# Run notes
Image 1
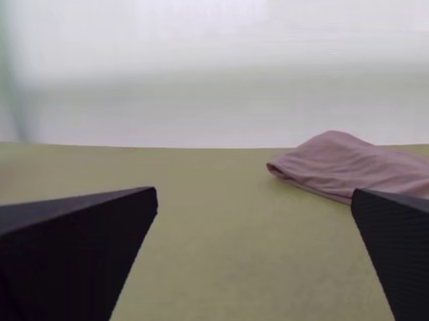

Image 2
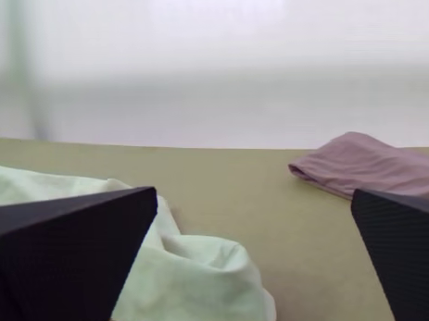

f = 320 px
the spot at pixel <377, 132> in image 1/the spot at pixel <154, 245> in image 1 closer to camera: The spot at pixel <154, 245> in image 1
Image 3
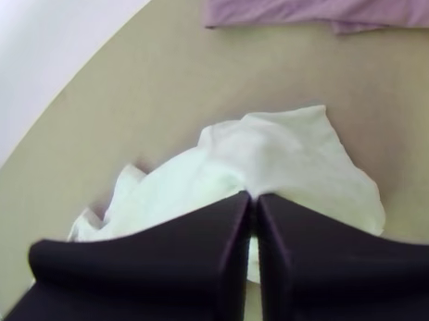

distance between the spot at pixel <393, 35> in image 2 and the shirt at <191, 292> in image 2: 0.549 metres
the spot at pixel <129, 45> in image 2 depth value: 0.651 metres
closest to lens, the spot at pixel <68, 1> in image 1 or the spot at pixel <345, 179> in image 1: The spot at pixel <345, 179> in image 1
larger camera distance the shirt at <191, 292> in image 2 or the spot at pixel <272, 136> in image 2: The spot at pixel <272, 136> in image 2
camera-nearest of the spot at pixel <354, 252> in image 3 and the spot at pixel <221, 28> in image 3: The spot at pixel <354, 252> in image 3
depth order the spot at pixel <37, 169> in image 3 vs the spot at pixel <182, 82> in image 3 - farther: The spot at pixel <37, 169> in image 3
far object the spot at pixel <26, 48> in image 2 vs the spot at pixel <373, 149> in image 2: The spot at pixel <26, 48> in image 2
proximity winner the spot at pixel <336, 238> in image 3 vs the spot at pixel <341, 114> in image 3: The spot at pixel <336, 238> in image 3
